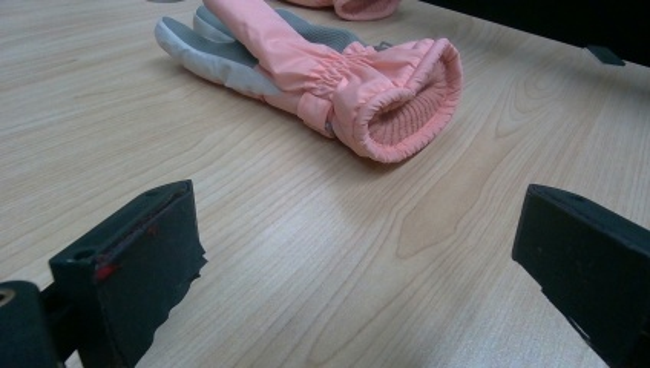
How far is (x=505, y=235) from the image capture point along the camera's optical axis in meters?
0.157

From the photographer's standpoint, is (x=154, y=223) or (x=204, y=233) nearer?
(x=154, y=223)

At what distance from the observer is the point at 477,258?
146 millimetres

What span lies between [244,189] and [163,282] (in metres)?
0.096

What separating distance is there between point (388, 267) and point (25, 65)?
29.4 centimetres

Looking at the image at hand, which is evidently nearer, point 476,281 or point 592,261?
point 592,261

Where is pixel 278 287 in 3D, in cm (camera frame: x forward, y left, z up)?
(13.0, 1.8, -4.1)

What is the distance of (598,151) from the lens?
21.5cm

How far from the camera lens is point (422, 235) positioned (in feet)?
0.504

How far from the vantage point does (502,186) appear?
7.18 inches

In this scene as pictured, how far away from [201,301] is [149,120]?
0.131m

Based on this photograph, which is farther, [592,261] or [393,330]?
[393,330]

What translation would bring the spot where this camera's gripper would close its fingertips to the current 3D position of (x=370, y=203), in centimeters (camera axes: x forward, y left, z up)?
(5.4, -1.3, -0.3)

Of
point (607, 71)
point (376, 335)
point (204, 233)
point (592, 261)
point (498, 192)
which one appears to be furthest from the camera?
point (607, 71)

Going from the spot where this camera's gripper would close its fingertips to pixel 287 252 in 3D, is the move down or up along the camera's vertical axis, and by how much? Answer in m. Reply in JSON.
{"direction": "down", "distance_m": 0.023}

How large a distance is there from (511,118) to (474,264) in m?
0.141

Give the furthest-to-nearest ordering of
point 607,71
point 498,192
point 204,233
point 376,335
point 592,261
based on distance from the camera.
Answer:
point 607,71, point 498,192, point 204,233, point 376,335, point 592,261

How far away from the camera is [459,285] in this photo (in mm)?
136

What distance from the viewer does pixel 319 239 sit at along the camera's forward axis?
14.8 centimetres

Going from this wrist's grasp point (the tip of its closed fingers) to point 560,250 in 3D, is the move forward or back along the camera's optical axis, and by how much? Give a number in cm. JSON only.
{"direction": "back", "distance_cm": 3.6}

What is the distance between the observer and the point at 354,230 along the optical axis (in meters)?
0.153

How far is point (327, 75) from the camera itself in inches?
7.42

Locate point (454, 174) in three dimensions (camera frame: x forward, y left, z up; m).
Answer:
(0.187, -0.074, 0.005)

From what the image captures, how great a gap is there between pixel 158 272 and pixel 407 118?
0.507 ft

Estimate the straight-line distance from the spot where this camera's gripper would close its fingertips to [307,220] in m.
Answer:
0.048

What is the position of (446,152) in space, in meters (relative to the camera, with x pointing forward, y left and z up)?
(0.201, -0.075, 0.019)

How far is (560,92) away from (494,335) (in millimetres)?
240
